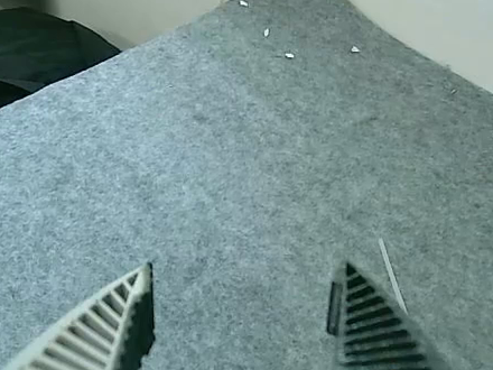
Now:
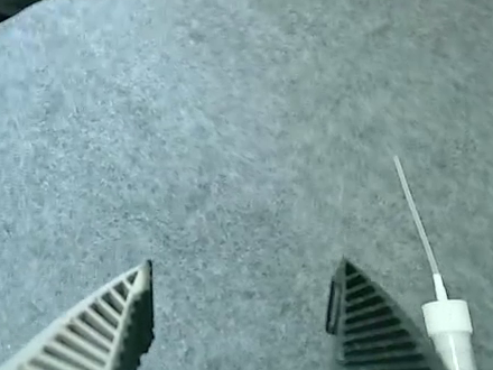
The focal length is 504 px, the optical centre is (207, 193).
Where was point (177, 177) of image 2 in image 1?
[177, 249]
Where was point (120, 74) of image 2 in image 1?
[128, 150]
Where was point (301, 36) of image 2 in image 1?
[295, 122]
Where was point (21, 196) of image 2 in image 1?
[28, 262]
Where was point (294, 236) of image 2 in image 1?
[285, 311]
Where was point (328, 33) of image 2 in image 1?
[320, 120]
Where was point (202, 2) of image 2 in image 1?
[206, 88]
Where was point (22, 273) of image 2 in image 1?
[24, 336]
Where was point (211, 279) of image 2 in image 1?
[205, 351]
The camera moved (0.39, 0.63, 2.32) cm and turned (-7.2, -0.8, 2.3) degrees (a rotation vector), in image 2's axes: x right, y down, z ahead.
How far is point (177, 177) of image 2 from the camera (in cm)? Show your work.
In image 1: (177, 249)
Lens distortion: small
With the camera's turn undone = (177, 249) rotated by (7.2, 0.8, -2.3) degrees = (185, 186)
Shift in y = 186 - 177 = 9 px, too small to triangulate
Depth: about 33.4 cm
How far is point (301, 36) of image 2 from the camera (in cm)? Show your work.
In image 1: (295, 122)
Lens distortion: small
With the camera's turn undone = (295, 122) rotated by (7.2, 0.8, -2.3) degrees = (300, 52)
Shift in y = 52 - 36 = 16 px
Pixels from centre = 52 - 193 = -141 px
Depth = (focal length * move down - pixels from centre * move ahead) / shift = (504 * 0.63 - (-141) * 2.32) / 16 = (317.52 - (-327.12)) / 16 = 644.64 / 16 = 40.3 cm
